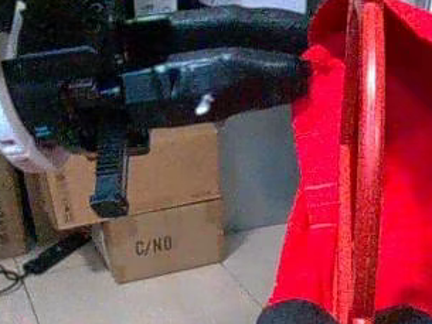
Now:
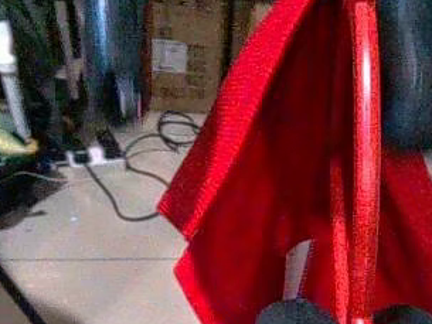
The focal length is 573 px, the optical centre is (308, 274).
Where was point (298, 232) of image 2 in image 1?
moved
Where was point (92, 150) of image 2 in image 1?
out of view
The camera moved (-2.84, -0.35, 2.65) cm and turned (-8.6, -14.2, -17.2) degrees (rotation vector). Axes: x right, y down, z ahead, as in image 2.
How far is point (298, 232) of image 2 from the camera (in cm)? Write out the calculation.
Same point in image 1: it moved, so can't triangulate
Estimated depth ≈ 16.0 cm
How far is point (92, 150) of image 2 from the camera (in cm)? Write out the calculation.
Same point in image 1: out of view, so can't triangulate
Estimated depth ≈ 165.2 cm
